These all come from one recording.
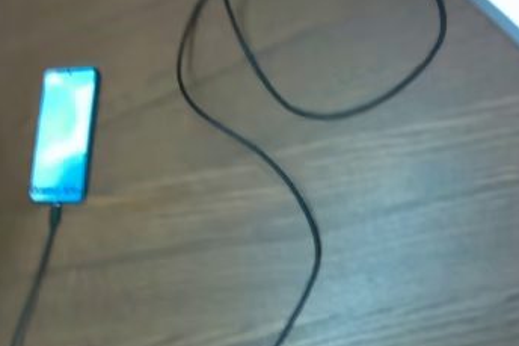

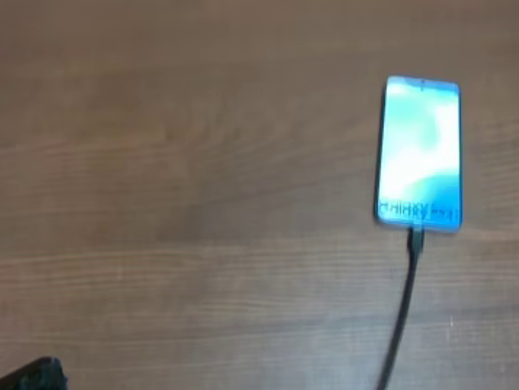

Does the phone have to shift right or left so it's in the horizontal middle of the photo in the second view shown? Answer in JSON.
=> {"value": "left"}
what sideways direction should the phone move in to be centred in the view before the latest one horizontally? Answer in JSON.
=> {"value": "right"}
